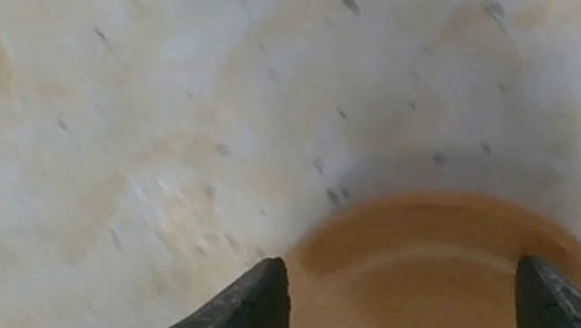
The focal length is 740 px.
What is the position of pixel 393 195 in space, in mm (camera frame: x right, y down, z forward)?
(23, 7, 158)

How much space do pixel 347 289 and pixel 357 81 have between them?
4.6cm

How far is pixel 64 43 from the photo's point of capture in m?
0.177

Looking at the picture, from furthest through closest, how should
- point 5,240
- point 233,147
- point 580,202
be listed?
point 5,240
point 233,147
point 580,202

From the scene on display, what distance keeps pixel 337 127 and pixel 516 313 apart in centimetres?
5.5

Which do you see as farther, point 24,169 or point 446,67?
point 24,169

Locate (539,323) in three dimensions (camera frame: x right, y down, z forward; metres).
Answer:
(0.042, 0.027, 0.119)

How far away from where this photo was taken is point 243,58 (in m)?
0.163

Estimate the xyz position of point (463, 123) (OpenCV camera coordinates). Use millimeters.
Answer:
(36, -8, 150)

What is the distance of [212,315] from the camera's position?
0.113 metres

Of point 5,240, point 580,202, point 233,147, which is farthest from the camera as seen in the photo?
point 5,240

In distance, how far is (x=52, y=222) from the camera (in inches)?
7.38

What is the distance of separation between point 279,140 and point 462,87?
0.042 metres

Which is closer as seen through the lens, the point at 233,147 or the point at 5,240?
the point at 233,147

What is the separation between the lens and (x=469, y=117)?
150mm

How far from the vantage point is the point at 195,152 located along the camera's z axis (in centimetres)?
17.2

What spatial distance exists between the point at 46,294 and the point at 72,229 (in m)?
0.019

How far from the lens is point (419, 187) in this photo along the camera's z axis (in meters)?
0.156

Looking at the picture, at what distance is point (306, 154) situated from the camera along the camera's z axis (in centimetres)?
16.3

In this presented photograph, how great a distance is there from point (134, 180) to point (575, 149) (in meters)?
0.099

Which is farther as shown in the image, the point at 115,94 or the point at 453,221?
the point at 115,94

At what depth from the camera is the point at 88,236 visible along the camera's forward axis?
0.607 ft

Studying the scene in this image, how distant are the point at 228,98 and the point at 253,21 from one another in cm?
1.8
